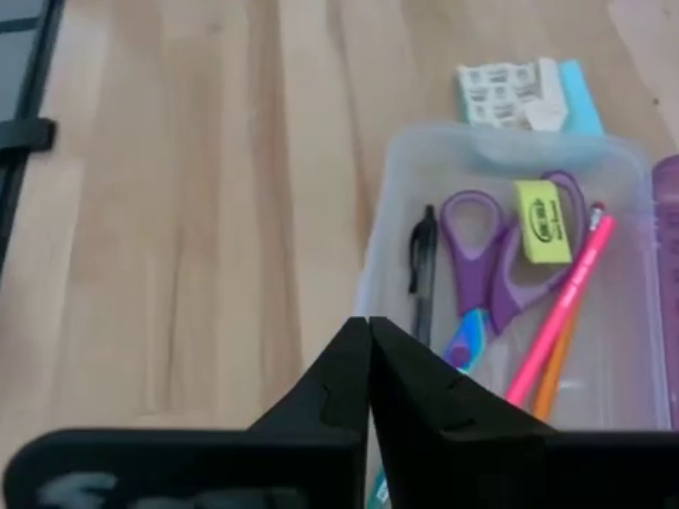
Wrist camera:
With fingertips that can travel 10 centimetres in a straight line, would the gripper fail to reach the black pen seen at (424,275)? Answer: yes
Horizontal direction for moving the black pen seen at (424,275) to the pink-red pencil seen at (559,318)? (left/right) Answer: right
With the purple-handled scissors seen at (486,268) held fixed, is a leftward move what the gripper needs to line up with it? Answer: no
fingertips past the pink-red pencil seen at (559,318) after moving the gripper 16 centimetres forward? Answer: yes
